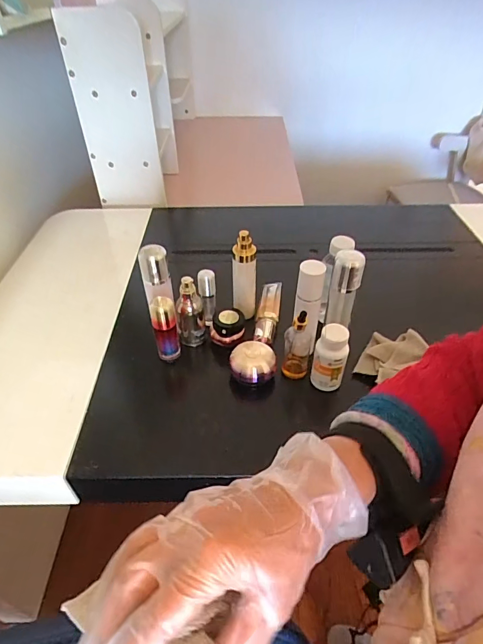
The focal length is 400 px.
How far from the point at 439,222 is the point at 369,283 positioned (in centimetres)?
42.1

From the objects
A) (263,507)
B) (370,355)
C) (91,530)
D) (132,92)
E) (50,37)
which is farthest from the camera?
(132,92)

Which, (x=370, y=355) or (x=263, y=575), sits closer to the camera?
(x=263, y=575)

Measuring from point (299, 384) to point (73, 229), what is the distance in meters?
0.823

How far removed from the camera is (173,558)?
213 millimetres

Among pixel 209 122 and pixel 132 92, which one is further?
pixel 209 122

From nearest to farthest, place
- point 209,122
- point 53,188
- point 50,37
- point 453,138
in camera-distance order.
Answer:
1. point 50,37
2. point 53,188
3. point 209,122
4. point 453,138

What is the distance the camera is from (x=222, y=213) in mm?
1158

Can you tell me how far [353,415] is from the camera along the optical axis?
0.300 metres

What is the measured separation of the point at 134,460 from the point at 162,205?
30.50 inches

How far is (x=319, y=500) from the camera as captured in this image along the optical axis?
23.6 centimetres

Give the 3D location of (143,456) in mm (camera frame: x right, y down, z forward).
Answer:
(-167, 230, 681)

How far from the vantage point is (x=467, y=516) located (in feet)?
0.765

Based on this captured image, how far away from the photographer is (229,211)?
1153mm

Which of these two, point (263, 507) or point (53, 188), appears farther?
point (53, 188)

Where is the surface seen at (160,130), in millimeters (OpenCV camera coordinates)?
(-245, -580, 1214)

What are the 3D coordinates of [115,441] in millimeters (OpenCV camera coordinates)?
(-217, 206, 690)

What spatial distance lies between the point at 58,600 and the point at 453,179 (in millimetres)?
2546

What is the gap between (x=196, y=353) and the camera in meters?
0.789

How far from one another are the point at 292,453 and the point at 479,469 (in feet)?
0.367

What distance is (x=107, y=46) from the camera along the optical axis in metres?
0.832

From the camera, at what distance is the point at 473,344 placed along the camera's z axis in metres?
0.320

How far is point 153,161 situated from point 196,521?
3.363 feet
